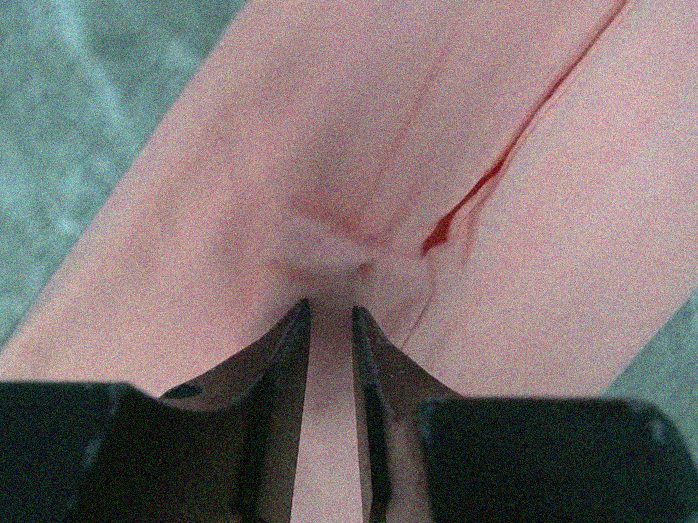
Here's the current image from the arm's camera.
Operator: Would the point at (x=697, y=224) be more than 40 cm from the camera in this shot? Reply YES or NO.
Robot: NO
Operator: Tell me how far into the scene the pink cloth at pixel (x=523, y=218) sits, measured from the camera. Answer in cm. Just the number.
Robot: 17.3
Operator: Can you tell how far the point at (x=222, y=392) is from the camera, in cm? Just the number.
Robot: 7.3
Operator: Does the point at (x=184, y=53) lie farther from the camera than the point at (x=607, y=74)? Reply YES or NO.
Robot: NO
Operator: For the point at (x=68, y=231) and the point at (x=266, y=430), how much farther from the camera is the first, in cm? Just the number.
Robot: 7.8
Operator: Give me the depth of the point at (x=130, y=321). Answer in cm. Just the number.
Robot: 16.0
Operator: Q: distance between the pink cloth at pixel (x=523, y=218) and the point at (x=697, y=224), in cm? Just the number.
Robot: 8.4
